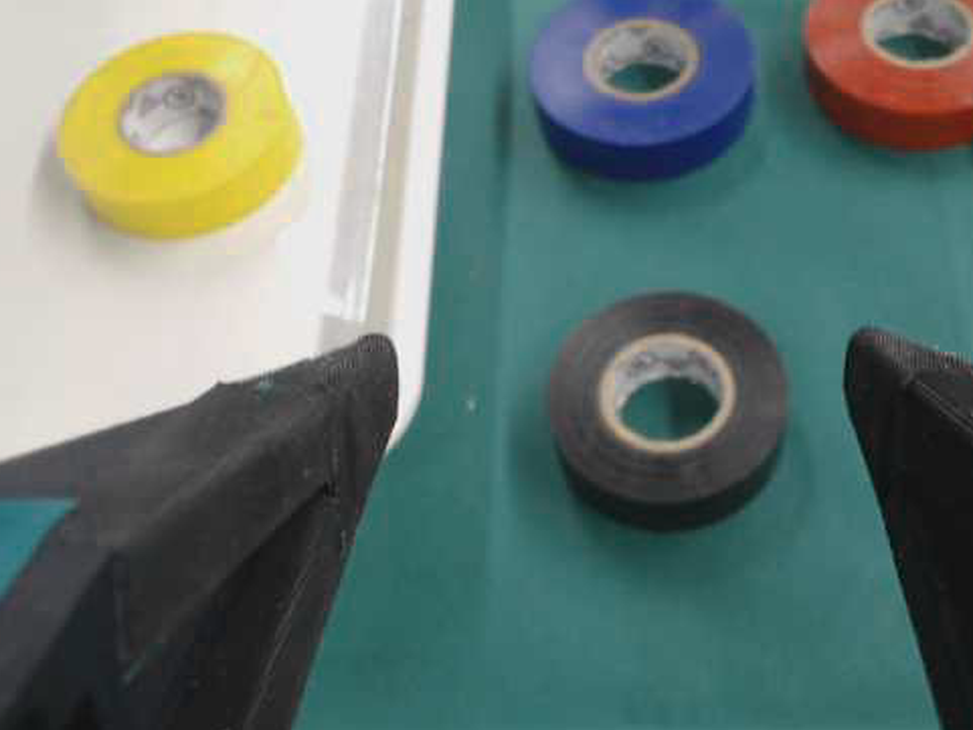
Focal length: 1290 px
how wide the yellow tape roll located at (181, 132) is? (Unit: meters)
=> Best guess: 0.07 m.
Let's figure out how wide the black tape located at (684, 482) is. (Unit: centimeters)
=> Probably around 6 cm.
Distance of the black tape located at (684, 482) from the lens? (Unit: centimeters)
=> Depth: 34 cm.
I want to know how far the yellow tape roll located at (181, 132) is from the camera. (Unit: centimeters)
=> It's roughly 42 cm from the lens.
